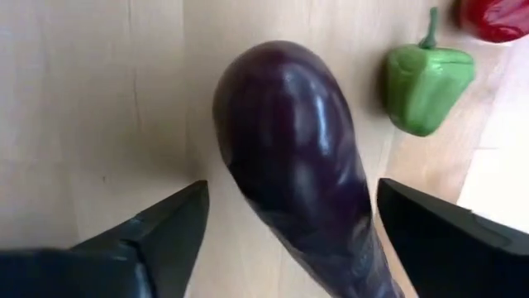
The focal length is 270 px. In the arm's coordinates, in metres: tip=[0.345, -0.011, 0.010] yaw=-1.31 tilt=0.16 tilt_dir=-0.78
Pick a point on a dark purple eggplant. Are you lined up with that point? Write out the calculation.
Dark purple eggplant: pixel (294, 157)
Where the gripper would land: (288, 195)
Offset right in the picture ≈ -0.007 m (measured parallel to the ground, though from here the point appears right of the landing spot)
Offset up in the picture ≈ 0.027 m
Picture right, in the arm's axes = (cos(yaw), sin(yaw)) = (cos(-1.31), sin(-1.31)) = (0.258, -0.966)
Picture up, in the arm's axes = (-sin(yaw), cos(yaw)) = (0.966, 0.258)
Move = offset right · picture right + offset up · picture up = -0.007 · (0.258, -0.966) + 0.027 · (0.966, 0.258) = (0.024, 0.014) m
Target = tip + move = (0.345, -0.011) + (0.024, 0.014) = (0.369, 0.003) m
Distance to move = √(0.024² + 0.014²) = 0.028 m
Lined up (within 0.02 m)? 0.028 ≥ 0.02, so no
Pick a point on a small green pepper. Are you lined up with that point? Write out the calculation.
Small green pepper: pixel (426, 79)
Where the gripper would land: (288, 195)
Offset right in the picture ≈ 0.047 m
Offset up in the picture ≈ 0.045 m
Picture right, in the arm's axes = (cos(yaw), sin(yaw)) = (cos(-1.31), sin(-1.31)) = (0.258, -0.966)
Picture up, in the arm's axes = (-sin(yaw), cos(yaw)) = (0.966, 0.258)
Move = offset right · picture right + offset up · picture up = 0.047 · (0.258, -0.966) + 0.045 · (0.966, 0.258) = (0.056, -0.034) m
Target = tip + move = (0.345, -0.011) + (0.056, -0.034) = (0.401, -0.045) m
Distance to move = √(0.056² + (-0.034)²) = 0.066 m
Lined up (within 0.02 m)? 0.066 ≥ 0.02, so no
